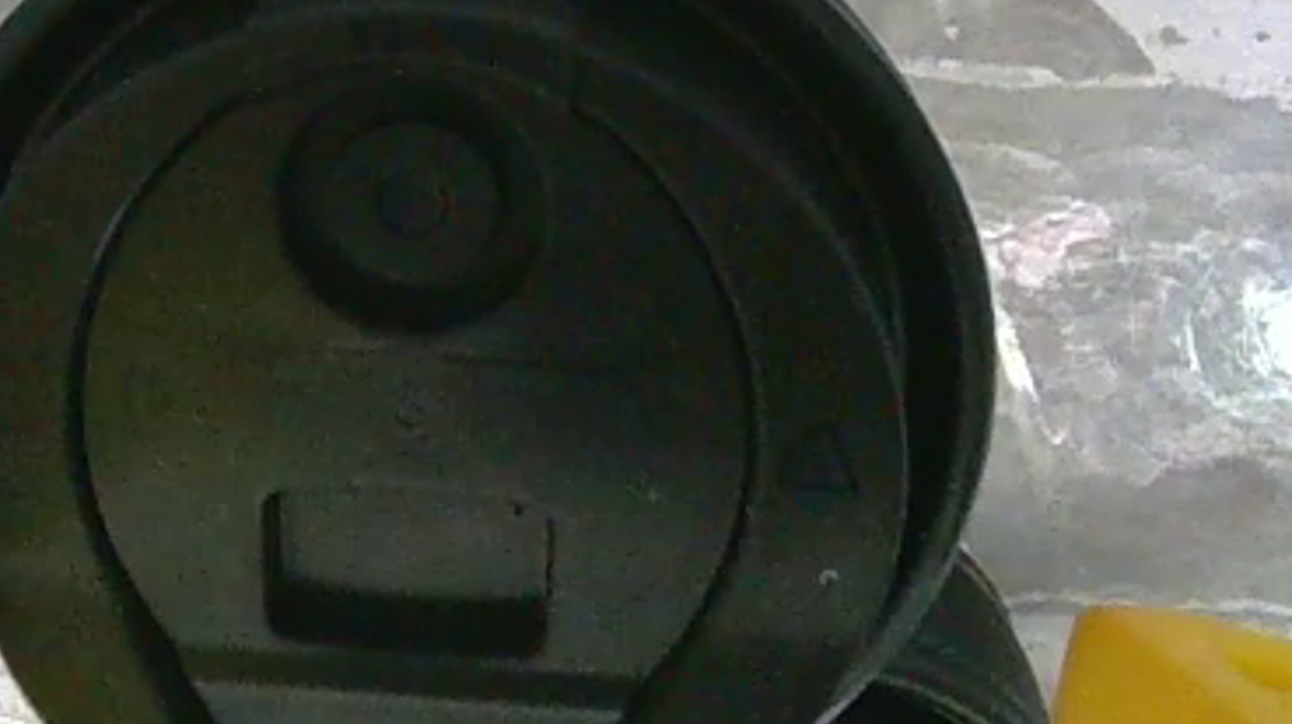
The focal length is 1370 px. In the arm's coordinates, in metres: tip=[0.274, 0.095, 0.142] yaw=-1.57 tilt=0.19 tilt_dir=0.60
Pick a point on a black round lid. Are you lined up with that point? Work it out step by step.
Black round lid: at (442, 379)
Spot straight below the gripper: (492, 599)
Gap right in the image: about -0.004 m
Gap up in the image: about 0.018 m
Image right, in the arm's axes = (cos(yaw), sin(yaw)) = (cos(-1.57), sin(-1.57)) = (0.001, -1.000)
Image up, in the arm's axes = (-sin(yaw), cos(yaw)) = (1.000, 0.001)
Move = gap right * image right + gap up * image up = -0.004 * (0.001, -1.000) + 0.018 * (1.000, 0.001) = (0.018, 0.004) m
Target = tip + move = (0.274, 0.095) + (0.018, 0.004) = (0.292, 0.099) m
Distance to move = sqrt(0.018^2 + 0.004^2) = 0.018 m
Lined up (within 0.02 m)? 0.018 < 0.02, so yes
